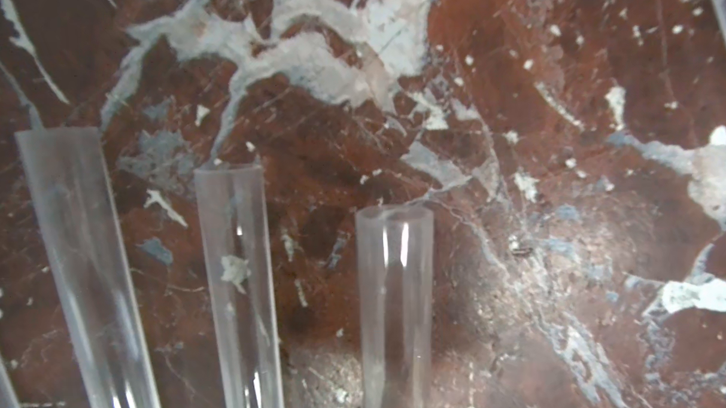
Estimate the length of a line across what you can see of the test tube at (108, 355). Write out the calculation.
Actual size ≈ 2.0 cm
Opposite edges: (78, 363), (146, 347)
Size in the image = √((146 − 78)² + (363 − 347)²) = 70 px
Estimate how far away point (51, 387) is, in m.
0.117
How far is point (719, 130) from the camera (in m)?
0.105
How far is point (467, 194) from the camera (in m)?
0.107
